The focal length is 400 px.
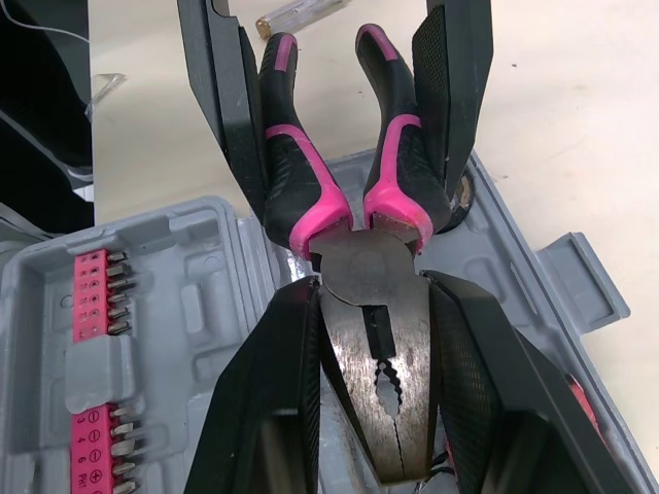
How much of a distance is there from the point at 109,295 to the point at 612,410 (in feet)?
0.74

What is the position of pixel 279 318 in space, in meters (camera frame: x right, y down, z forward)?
(-0.010, 0.013, 0.074)

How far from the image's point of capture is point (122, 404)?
0.18 m

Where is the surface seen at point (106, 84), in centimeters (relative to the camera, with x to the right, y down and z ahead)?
(-15.9, -11.5, 28.3)

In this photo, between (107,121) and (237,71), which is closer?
(237,71)

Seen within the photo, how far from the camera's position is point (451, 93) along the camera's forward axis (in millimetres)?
103

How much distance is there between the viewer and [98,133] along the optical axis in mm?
264

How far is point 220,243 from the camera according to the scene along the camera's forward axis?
21.2cm

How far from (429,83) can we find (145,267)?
16.8 centimetres

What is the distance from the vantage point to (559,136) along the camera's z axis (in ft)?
0.79

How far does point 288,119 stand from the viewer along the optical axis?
0.400ft

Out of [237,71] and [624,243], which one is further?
[624,243]

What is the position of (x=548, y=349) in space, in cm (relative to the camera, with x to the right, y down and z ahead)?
(9.5, 4.4, 17.7)

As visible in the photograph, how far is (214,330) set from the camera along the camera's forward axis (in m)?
0.19

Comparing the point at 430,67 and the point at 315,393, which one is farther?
the point at 430,67

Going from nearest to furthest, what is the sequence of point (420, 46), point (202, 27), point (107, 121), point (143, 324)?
point (202, 27), point (420, 46), point (143, 324), point (107, 121)

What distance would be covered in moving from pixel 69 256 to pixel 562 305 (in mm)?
238

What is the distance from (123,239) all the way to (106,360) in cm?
6.4

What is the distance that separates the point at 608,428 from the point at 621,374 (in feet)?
0.13

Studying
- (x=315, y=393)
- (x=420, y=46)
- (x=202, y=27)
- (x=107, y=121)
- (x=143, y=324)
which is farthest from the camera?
(x=107, y=121)

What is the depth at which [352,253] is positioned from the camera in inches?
3.60

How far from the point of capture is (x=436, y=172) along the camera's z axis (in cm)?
11.2

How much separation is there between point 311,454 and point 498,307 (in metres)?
0.04
